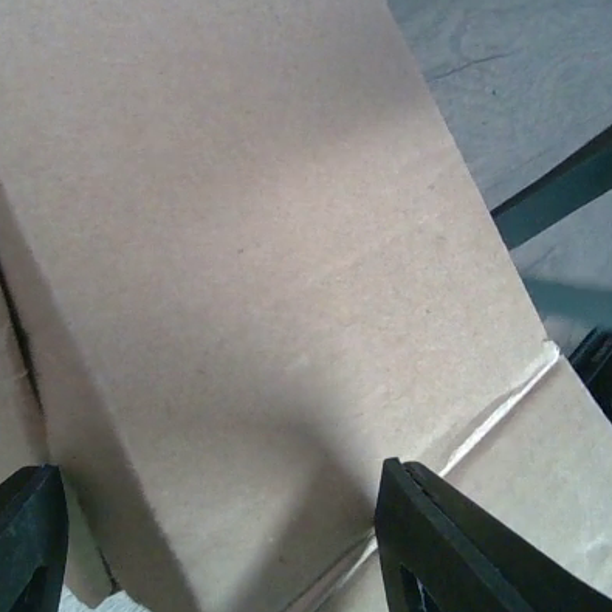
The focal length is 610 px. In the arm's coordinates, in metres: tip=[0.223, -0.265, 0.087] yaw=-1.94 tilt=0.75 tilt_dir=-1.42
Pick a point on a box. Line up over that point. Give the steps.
Box: at (197, 261)
Going straight down, the gripper lands at: (222, 499)
Gap right in the image ≈ -0.001 m
Gap up in the image ≈ 0.038 m
Image right, in the arm's axes = (cos(yaw), sin(yaw)) = (cos(-1.94), sin(-1.94)) = (-0.361, -0.933)
Image up, in the arm's axes = (-sin(yaw), cos(yaw)) = (0.933, -0.361)
Move = gap right × image right + gap up × image up = -0.001 × (-0.361, -0.933) + 0.038 × (0.933, -0.361) = (0.036, -0.013) m
Goal = tip + move = (0.223, -0.265) + (0.036, -0.013) = (0.259, -0.278) m
Distance to move = √(0.036² + (-0.013)²) = 0.038 m
Lined up before the move (within 0.02 m)? 0.038 ≥ 0.02, so no
